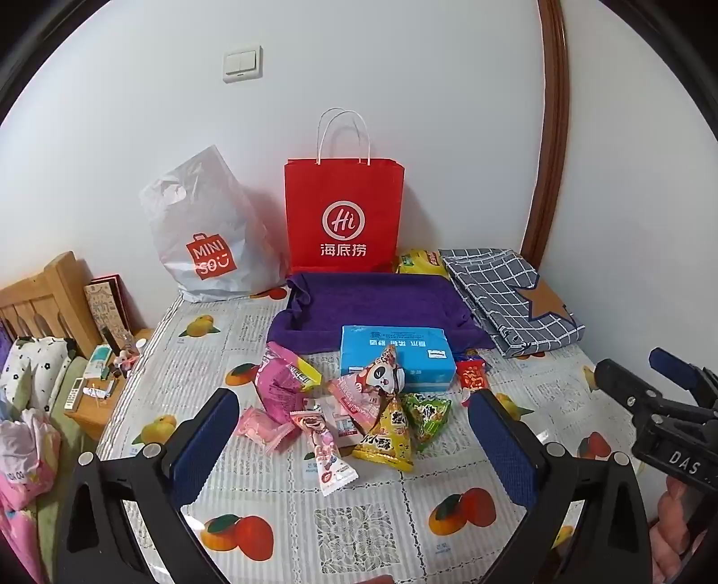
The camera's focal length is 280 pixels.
the point at x=345, y=185 observed depth - 484 mm
measured depth of the point at x=155, y=162 - 463 mm
direct distance the point at x=270, y=83–the point at x=588, y=348 - 982 mm
the point at x=212, y=132 to the point at x=155, y=162 dist - 168 mm
est. distance the point at x=345, y=185 to the point at x=212, y=177 - 248 mm
distance from camera to the point at x=588, y=348 - 516 mm
